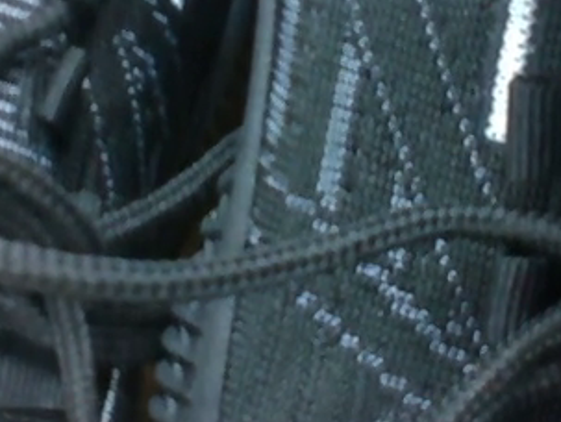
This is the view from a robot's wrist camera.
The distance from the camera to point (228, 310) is 129 mm.
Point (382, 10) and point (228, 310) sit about 40 mm from each other.
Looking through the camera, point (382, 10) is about 134 mm away.
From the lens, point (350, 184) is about 132 mm away.
